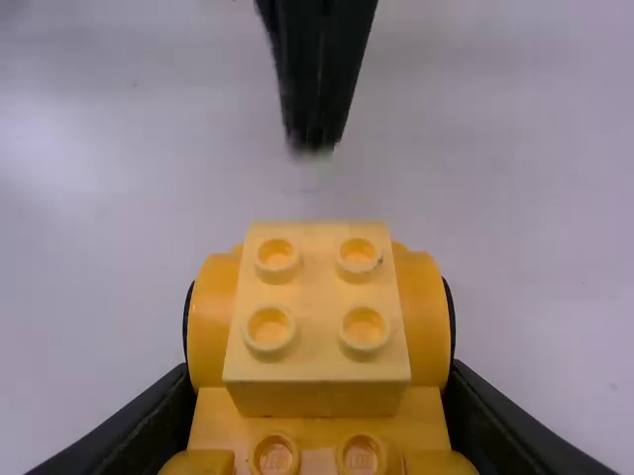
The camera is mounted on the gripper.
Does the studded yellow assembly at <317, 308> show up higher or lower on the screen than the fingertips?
Higher.
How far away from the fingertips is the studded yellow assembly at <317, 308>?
Approximately 33 millimetres.
